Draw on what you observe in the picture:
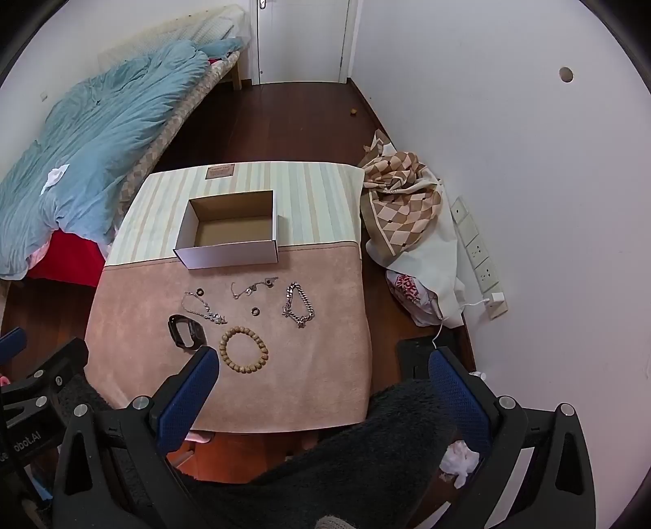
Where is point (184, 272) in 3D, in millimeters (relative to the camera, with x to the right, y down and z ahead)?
(-265, -8, 429)

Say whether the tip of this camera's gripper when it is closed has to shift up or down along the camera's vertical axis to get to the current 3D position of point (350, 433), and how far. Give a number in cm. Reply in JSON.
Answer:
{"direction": "down", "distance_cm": 18.2}

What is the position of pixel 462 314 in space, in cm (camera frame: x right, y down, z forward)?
(50.5, 13.8, 80.8)

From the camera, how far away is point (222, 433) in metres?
0.647

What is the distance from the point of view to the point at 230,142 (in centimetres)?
134.3

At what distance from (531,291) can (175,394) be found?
738 millimetres

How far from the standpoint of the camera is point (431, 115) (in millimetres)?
845

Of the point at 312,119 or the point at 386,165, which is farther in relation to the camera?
the point at 312,119

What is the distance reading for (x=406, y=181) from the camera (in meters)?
0.874

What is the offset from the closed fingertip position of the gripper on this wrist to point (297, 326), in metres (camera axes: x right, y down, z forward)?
(-0.044, 0.044, 0.271)

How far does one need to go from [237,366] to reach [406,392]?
0.264 meters

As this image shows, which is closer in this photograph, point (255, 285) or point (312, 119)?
point (255, 285)

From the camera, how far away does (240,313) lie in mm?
402

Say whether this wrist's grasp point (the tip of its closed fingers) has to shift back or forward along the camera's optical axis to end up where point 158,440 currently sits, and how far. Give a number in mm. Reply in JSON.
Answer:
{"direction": "back", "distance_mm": 77}

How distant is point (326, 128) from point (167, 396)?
1.741 meters

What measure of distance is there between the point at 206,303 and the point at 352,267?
0.270 m

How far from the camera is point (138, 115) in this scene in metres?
0.546

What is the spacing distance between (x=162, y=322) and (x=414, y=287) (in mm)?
683

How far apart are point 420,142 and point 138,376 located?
4.299 feet

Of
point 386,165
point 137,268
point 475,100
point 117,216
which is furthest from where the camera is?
point 386,165

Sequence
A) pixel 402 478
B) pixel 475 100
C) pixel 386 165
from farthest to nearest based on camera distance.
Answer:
pixel 386 165 > pixel 475 100 > pixel 402 478

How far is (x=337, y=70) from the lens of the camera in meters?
1.842

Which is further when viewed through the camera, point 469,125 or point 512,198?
point 469,125

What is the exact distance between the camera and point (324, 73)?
6.101 feet

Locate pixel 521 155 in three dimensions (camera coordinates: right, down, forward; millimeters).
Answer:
(532, -325, 459)

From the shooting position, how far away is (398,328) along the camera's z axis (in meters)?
0.873

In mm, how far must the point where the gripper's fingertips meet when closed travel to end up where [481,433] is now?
89
